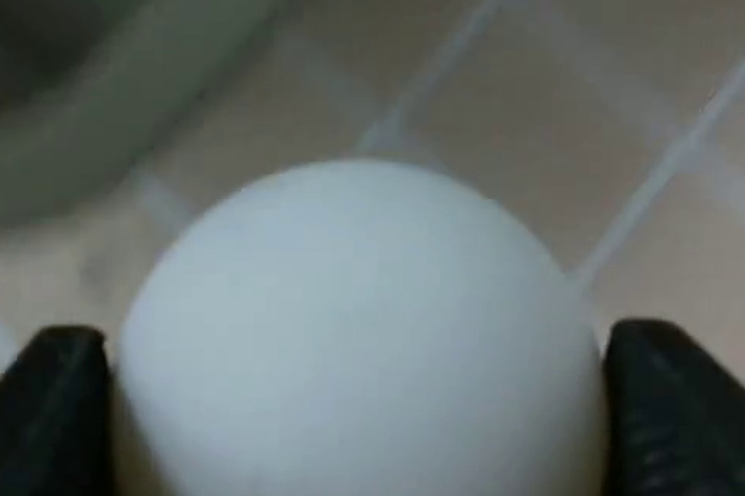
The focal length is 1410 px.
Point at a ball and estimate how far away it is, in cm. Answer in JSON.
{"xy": [358, 408], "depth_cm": 8.8}
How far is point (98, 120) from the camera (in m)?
0.18
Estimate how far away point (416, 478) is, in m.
0.09
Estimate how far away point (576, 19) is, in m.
0.28
